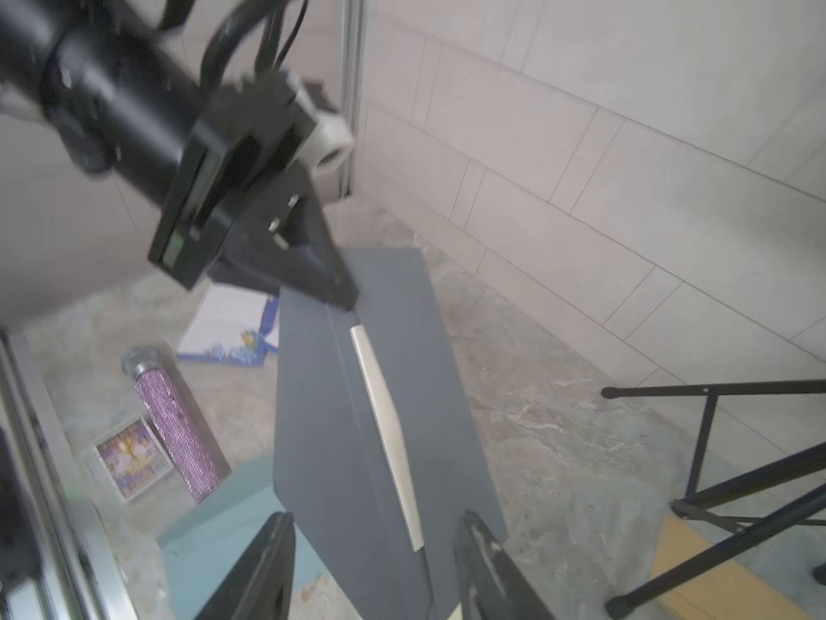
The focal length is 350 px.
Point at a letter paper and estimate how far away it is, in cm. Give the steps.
Location: (224, 319)
Opposite edges: (192, 318), (265, 337)
Span in the image = √((265 − 192)² + (337 − 318)²) = 75 px
True span ≈ 12.2 cm
Distance from the camera = focal length × true span / span in the image = 350 × 12.2 / 75 = 56.9 cm
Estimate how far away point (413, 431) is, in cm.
21.3
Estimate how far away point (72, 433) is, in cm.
44.0
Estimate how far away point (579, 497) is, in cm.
48.1
